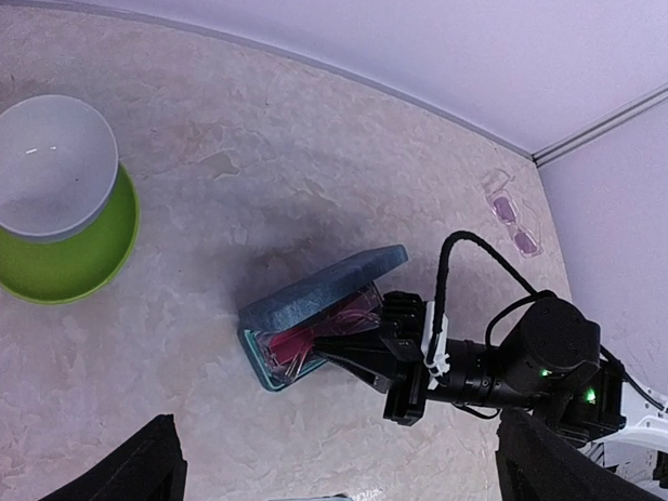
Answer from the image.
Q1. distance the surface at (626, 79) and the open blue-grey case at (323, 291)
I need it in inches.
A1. 31.6

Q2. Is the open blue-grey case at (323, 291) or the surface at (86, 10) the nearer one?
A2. open blue-grey case at (323, 291)

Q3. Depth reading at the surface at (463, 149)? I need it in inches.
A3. 25.9

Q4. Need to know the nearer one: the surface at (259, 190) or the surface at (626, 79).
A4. surface at (259, 190)

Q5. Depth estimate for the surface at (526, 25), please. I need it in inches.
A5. 19.0

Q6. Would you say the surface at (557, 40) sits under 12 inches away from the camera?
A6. no

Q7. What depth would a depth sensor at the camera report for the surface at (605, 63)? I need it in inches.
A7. 21.7

